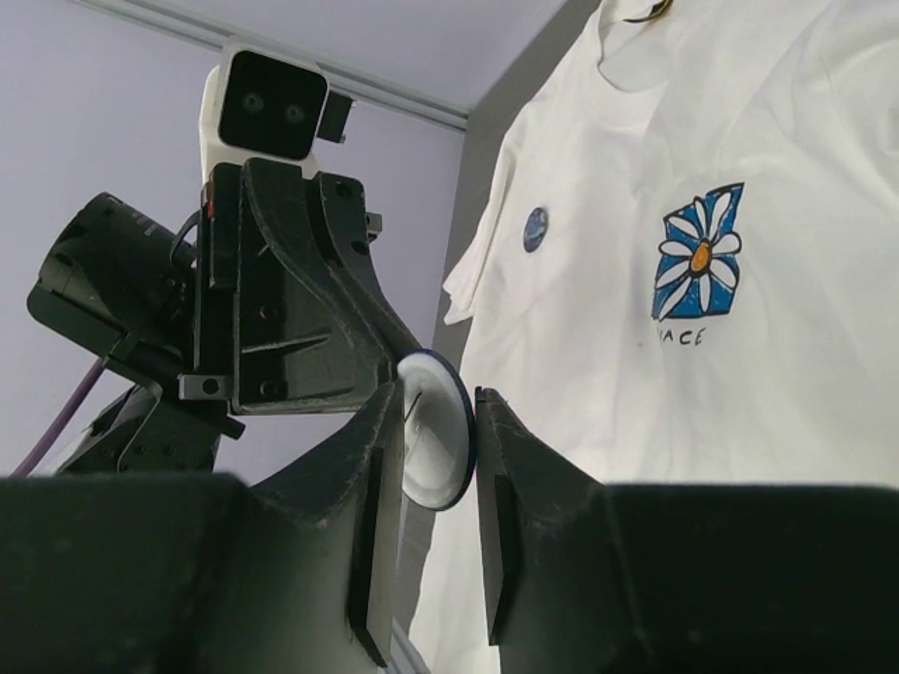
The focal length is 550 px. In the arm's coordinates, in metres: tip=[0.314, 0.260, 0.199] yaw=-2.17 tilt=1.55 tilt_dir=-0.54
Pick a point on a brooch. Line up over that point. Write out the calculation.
Brooch: pixel (436, 452)
Going straight down, the gripper lands at: (874, 489)
Gap right in the picture ≈ -0.002 m
Gap up in the picture ≈ -0.013 m (as if seen from straight overhead; perspective puts the point's pixel above the landing spot)
Picture right, in the arm's axes = (cos(yaw), sin(yaw)) = (cos(-2.17), sin(-2.17)) = (-0.564, -0.826)
Picture up, in the arm's axes = (-sin(yaw), cos(yaw)) = (0.826, -0.564)
Move = gap right · picture right + gap up · picture up = -0.002 · (-0.564, -0.826) + (-0.013) · (0.826, -0.564) = (-0.010, 0.009) m
Target = tip + move = (0.314, 0.260) + (-0.010, 0.009) = (0.304, 0.269) m
Distance to move = √((-0.010)² + 0.009²) = 0.013 m
Lined up to begin with (within 0.02 m)? 0.013 < 0.02, so yes
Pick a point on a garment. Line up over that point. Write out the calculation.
Garment: pixel (632, 392)
Going straight down, the gripper lands at: (874, 489)
Gap right in the picture ≈ -0.114 m
Gap up in the picture ≈ 0.105 m
Picture right, in the arm's axes = (cos(yaw), sin(yaw)) = (cos(-2.17), sin(-2.17)) = (-0.564, -0.826)
Picture up, in the arm's axes = (-sin(yaw), cos(yaw)) = (0.826, -0.564)
Move = gap right · picture right + gap up · picture up = -0.114 · (-0.564, -0.826) + 0.105 · (0.826, -0.564) = (0.151, 0.035) m
Target = tip + move = (0.314, 0.260) + (0.151, 0.035) = (0.465, 0.295) m
Distance to move = √(0.151² + 0.035²) = 0.155 m
Lined up to begin with (within 0.02 m)? 0.155 ≥ 0.02, so no
